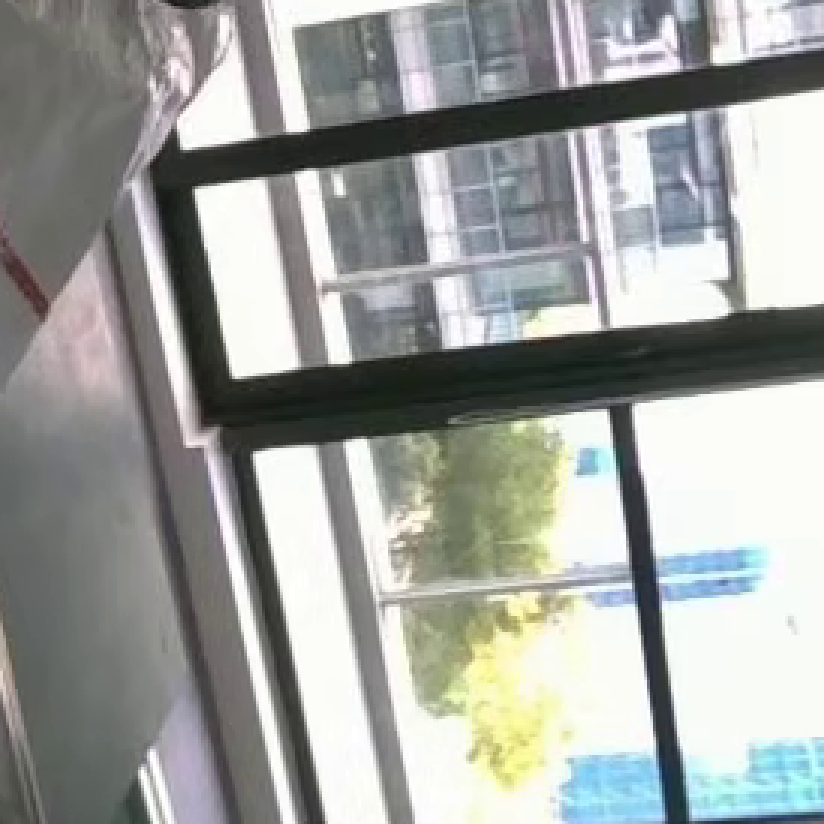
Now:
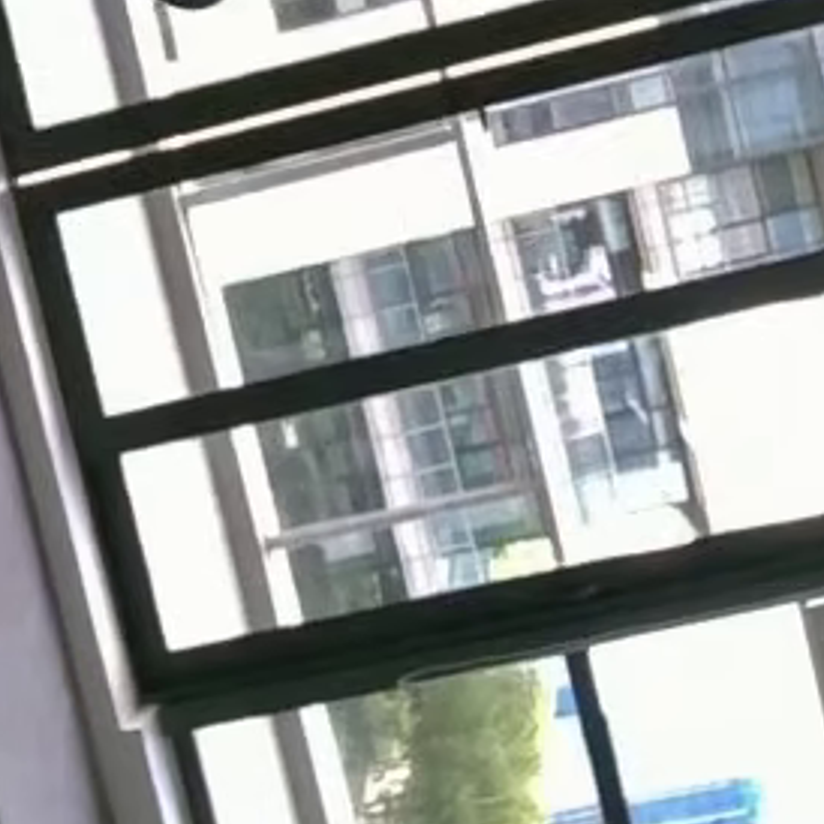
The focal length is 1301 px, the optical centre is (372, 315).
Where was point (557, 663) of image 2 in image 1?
[599, 417]
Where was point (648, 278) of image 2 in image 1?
[714, 51]
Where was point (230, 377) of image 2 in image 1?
[296, 122]
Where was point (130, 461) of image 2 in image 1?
[202, 196]
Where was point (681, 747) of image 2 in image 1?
[704, 509]
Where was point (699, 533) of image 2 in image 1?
[735, 309]
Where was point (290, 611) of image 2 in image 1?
[340, 352]
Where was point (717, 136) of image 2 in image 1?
out of view
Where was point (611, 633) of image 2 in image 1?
[657, 392]
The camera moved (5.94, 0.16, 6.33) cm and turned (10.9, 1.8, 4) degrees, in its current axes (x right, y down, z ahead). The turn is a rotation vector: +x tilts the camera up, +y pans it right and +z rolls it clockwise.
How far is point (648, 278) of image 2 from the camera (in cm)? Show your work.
In image 1: (714, 51)
Lens distortion: small
With the camera's turn undone = (714, 51) rotated by (-10.9, -1.8, -4) degrees = (654, 282)
Parallax in x = 654 - 648 = 6 px, too small to triangulate
Depth by eye: about 312.3 cm
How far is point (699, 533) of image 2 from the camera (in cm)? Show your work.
In image 1: (735, 309)
Lens distortion: small
With the camera's turn undone = (735, 309) rotated by (-10.9, -1.8, -4) degrees = (704, 534)
Parallax in x = 704 - 699 = 5 px, too small to triangulate
Depth by eye: about 308.7 cm
